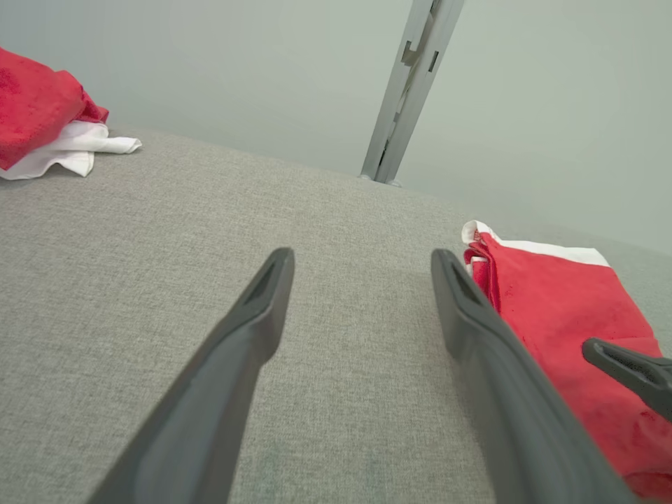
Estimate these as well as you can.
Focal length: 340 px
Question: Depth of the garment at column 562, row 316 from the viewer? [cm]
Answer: about 19.5 centimeters

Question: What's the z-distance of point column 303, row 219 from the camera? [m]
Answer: about 0.301 meters

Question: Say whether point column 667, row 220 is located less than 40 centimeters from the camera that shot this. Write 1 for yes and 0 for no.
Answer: 0

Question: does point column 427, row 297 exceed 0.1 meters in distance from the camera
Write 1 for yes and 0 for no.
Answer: 1

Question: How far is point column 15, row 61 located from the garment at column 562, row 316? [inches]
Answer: about 16.8 inches

